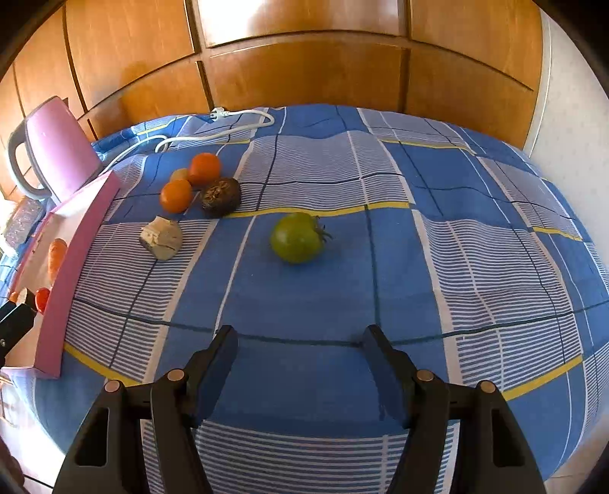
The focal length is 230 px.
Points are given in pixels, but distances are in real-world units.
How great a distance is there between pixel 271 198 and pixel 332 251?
0.266 ft

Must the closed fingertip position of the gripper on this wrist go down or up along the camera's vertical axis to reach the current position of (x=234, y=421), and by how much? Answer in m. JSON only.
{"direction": "down", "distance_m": 0.042}

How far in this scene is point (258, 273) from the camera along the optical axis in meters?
0.152

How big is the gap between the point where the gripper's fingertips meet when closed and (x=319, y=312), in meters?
0.015

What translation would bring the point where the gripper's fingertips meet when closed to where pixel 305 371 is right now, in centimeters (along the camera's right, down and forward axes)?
(0.2, 1.8, -1.9)

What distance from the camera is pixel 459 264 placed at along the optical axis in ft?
0.460

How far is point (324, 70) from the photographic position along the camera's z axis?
0.315m

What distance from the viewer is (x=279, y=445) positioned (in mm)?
87

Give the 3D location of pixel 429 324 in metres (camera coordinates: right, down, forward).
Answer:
(0.073, 0.033, 0.115)

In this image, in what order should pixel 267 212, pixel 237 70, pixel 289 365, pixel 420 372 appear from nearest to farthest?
pixel 420 372 → pixel 289 365 → pixel 267 212 → pixel 237 70

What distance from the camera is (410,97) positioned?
0.331 meters

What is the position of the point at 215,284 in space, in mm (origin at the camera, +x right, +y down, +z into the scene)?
(-56, 13, 148)

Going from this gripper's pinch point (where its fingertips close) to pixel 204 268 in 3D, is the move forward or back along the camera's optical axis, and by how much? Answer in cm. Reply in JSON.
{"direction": "forward", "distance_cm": 2.8}

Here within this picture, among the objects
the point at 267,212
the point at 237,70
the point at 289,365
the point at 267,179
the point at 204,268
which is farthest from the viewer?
the point at 237,70

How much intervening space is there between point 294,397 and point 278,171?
20.9cm

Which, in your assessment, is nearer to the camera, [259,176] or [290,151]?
[259,176]

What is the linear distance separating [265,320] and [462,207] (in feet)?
0.661

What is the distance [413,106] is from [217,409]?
1.759ft

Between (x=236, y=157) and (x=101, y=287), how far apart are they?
8.20 inches

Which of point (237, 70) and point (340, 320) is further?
point (237, 70)

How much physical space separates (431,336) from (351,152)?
0.211m

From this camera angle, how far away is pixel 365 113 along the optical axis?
1.070 ft

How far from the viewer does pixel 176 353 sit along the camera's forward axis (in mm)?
117

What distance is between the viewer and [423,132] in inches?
11.24

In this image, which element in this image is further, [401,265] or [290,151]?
[290,151]

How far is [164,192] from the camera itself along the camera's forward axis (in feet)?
0.625

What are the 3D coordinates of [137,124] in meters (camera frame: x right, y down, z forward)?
(-0.385, -0.334, 0.380)
